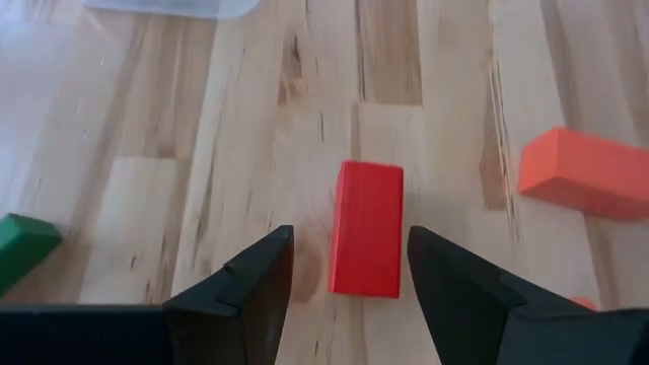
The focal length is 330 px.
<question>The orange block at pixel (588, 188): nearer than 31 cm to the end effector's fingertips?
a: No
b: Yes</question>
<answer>b: Yes</answer>
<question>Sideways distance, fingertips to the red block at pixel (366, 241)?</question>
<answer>0.7 cm right</answer>
